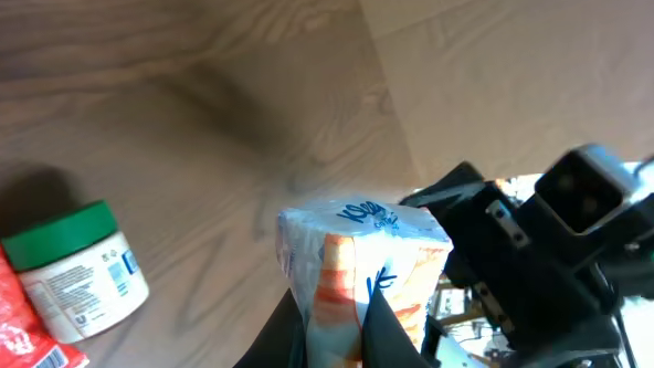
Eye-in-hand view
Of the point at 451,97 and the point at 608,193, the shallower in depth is the point at 608,193.
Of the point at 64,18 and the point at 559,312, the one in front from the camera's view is the point at 559,312.
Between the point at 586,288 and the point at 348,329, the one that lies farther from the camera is the point at 586,288.
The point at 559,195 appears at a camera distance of 0.219 m.
